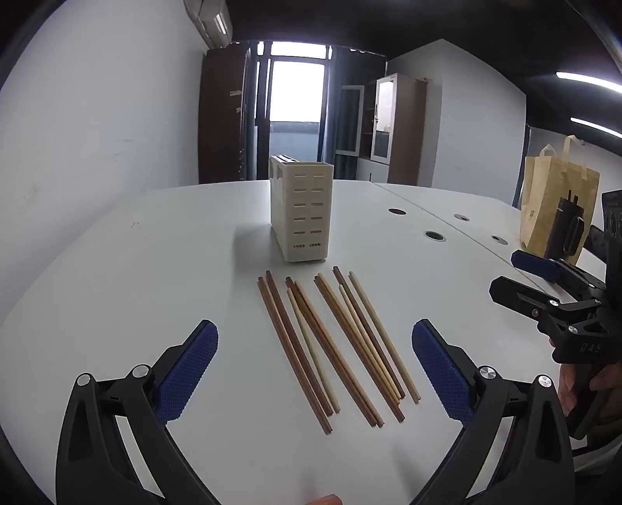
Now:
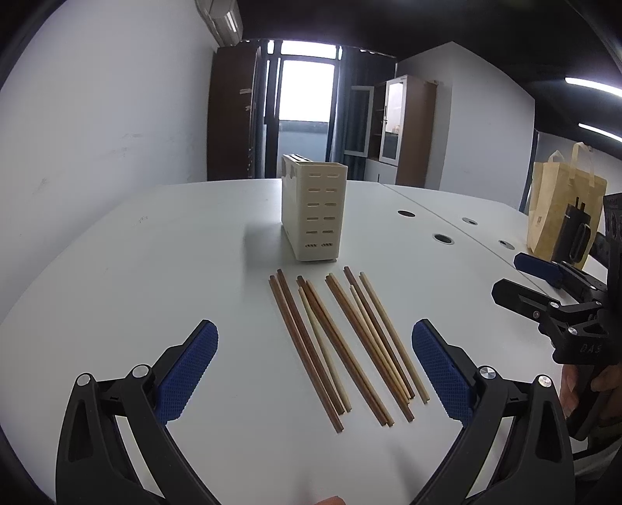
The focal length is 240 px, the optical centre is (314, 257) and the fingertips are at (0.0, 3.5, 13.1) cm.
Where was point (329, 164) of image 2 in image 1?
[315, 164]
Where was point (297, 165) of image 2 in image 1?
[283, 166]
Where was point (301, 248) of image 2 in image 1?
[289, 248]
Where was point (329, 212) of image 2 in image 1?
[316, 212]
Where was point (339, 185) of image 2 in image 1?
[325, 184]
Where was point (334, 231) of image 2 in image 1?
[322, 231]
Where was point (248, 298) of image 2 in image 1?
[237, 300]
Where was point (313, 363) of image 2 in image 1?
[301, 365]
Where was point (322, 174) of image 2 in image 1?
[308, 174]
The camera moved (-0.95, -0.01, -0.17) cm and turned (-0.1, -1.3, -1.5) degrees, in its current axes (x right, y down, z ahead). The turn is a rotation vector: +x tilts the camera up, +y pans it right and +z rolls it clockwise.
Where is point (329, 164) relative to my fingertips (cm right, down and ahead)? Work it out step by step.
In image 1: (315, 164)
Lens distortion: small
With the camera's turn undone = (315, 164) rotated by (0.1, 1.3, 1.5) degrees = (323, 164)
Parallax in x = 323 - 329 = -6 px, too small to triangulate
Depth ≈ 32.4 cm
Right of the camera ≈ 2.1 cm
Down from the camera ≈ -13.3 cm
Offset = (right, down, depth) - fingertips = (2.1, -13.3, 32.4) - (0.0, 3.5, 13.1) = (2.1, -16.8, 19.3) cm
Between the fingers? no
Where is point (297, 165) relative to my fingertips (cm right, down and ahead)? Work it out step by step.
In image 1: (283, 166)
Lens distortion: small
With the camera's turn undone = (283, 166) rotated by (0.1, 1.3, 1.5) degrees = (291, 165)
Parallax in x = 291 - 297 = -6 px, too small to triangulate
Depth ≈ 31.8 cm
Right of the camera ≈ -2.4 cm
Down from the camera ≈ -12.9 cm
Offset = (right, down, depth) - fingertips = (-2.4, -12.9, 31.8) - (0.0, 3.5, 13.1) = (-2.4, -16.4, 18.7) cm
Between the fingers? no
